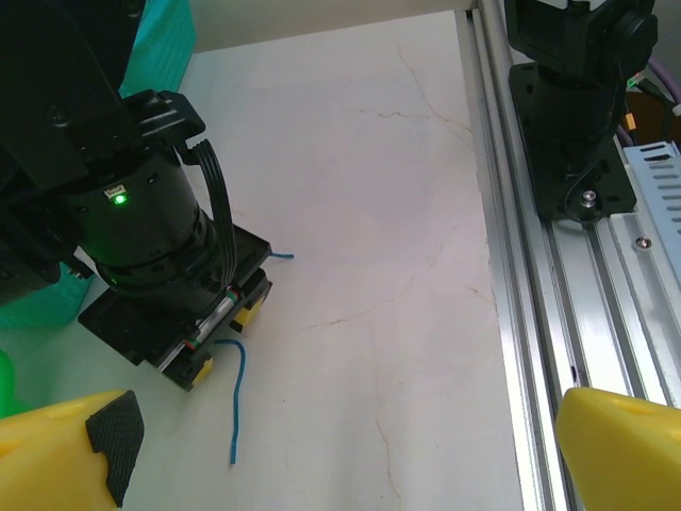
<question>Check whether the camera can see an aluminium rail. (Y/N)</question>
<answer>Y</answer>
